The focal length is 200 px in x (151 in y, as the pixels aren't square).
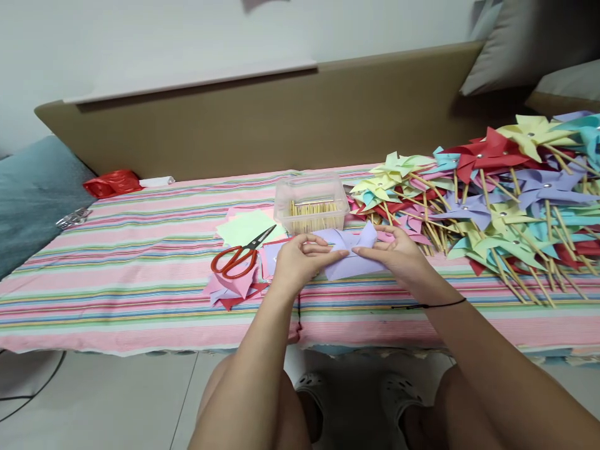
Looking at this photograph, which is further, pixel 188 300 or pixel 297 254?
pixel 188 300

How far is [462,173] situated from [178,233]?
0.683 metres

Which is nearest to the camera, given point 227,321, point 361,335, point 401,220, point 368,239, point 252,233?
point 368,239

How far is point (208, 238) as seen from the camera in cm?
52.6

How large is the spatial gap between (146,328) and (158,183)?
2.311ft

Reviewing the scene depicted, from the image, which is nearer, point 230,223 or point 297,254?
point 297,254

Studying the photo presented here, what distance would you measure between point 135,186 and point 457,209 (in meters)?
1.069

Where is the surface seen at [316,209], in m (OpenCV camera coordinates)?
(0.047, -0.058, 0.565)

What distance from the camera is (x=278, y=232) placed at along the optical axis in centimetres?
51.4

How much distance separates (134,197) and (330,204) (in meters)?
0.771

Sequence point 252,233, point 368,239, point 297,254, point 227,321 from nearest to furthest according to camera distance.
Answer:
point 297,254, point 368,239, point 227,321, point 252,233

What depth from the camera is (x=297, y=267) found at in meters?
0.248

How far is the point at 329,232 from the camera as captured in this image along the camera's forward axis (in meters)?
0.320

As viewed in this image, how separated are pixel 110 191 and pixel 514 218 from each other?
124.1 centimetres

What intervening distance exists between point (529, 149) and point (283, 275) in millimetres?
472

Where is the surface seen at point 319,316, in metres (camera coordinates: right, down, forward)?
(0.034, 0.221, 0.362)

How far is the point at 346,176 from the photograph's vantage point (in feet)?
2.069

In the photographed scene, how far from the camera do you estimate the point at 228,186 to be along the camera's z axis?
724 mm

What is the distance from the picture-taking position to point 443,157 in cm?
41.2

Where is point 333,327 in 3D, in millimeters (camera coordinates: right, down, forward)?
(57, 235, 345)

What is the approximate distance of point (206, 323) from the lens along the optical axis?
1.206 feet

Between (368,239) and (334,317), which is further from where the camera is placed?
(334,317)

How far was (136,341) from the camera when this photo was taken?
0.375 meters
